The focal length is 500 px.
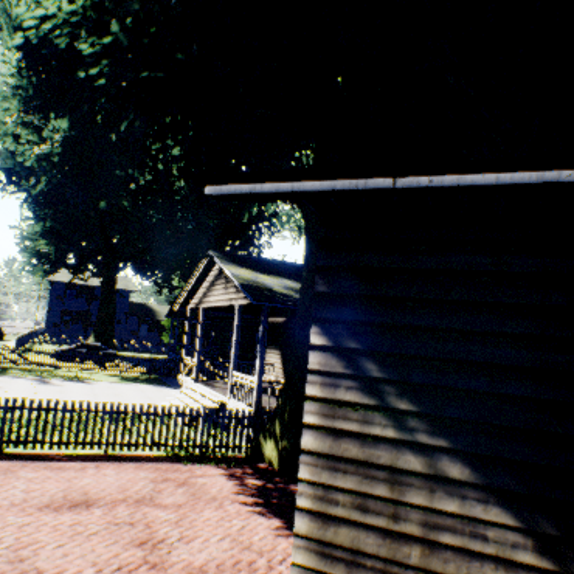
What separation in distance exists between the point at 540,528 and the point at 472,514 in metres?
0.44

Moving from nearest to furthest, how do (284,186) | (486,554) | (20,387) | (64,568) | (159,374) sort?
(284,186) → (486,554) → (64,568) → (20,387) → (159,374)

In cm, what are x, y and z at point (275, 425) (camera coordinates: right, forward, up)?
(-36, 1341, -374)

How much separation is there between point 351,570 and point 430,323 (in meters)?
2.11

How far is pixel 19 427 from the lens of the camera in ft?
38.2

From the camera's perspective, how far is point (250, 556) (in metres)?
7.68

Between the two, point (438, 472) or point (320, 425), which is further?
point (320, 425)

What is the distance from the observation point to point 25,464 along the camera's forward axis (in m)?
10.7

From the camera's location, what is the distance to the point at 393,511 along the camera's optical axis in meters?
4.09

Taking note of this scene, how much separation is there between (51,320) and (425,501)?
6584 centimetres

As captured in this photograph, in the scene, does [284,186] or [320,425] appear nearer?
[284,186]

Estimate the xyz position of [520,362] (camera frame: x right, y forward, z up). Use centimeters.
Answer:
(175, 393, -57)

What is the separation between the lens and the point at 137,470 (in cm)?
1133

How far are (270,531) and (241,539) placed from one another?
2.29 ft

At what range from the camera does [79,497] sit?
918 centimetres

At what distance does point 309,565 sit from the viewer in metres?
4.25

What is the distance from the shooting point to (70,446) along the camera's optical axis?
12773 millimetres

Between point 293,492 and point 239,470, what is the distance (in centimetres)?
181

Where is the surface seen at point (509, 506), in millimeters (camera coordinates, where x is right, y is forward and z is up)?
(1617, 3828, -1616)

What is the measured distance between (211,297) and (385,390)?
17.5 metres

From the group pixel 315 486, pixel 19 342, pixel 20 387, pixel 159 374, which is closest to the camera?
pixel 315 486

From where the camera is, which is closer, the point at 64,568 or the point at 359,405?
the point at 359,405

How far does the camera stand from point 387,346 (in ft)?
14.0
